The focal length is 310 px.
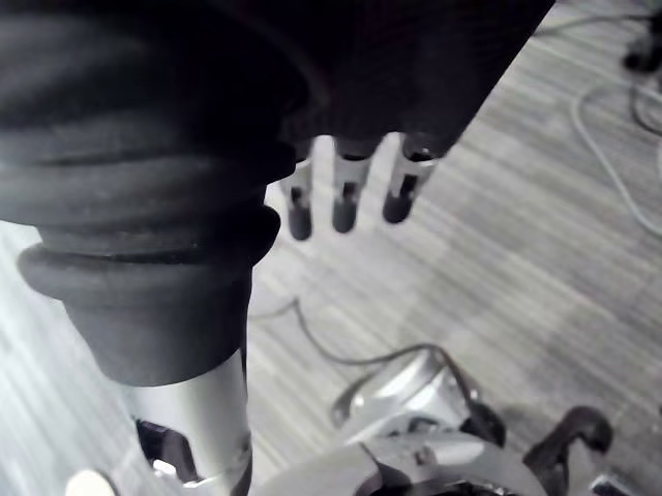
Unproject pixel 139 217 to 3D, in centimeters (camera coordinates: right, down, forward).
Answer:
(-2.6, -0.6, 4.4)

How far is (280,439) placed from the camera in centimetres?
55.2

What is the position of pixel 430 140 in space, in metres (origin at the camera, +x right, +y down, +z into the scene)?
(0.037, -0.041, 0.107)

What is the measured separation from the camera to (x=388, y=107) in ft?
0.248

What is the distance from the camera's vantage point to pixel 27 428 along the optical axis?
2.396 ft

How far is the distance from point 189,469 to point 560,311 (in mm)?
541

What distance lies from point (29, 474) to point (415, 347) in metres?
0.954

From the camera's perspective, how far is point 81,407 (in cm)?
69.1

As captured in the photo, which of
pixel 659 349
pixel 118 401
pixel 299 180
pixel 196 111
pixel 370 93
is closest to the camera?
pixel 196 111

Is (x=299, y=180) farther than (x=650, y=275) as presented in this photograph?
No

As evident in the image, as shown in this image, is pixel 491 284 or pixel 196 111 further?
pixel 491 284

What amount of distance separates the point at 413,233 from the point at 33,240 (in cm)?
94.8

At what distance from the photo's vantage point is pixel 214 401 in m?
0.063

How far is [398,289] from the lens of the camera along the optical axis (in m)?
0.524

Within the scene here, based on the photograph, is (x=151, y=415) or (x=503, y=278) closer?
(x=151, y=415)

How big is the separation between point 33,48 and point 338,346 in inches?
21.26

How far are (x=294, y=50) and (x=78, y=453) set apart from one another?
0.954 meters

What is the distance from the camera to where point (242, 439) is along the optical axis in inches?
2.84

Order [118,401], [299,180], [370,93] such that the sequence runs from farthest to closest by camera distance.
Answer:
[118,401] → [299,180] → [370,93]

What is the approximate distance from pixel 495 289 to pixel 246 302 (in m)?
0.501

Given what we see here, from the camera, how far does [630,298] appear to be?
0.432 meters

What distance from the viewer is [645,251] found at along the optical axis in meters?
0.436

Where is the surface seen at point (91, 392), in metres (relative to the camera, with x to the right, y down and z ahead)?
(-0.519, 0.297, 0.688)
